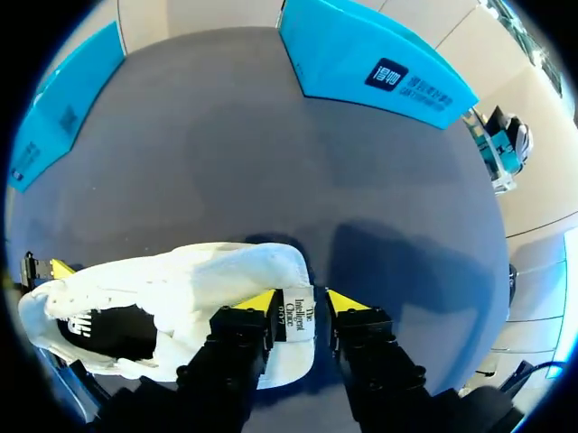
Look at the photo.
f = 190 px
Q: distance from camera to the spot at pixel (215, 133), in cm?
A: I'd estimate 18 cm.
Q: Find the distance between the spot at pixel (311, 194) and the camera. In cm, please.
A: 19 cm or so.
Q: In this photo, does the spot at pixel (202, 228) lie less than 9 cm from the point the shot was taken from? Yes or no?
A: no
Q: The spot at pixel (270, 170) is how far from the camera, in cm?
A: The depth is 19 cm.
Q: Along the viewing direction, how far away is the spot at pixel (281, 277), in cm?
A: Approximately 12 cm.
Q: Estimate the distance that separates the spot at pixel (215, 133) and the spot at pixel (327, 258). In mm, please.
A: Around 178 mm.
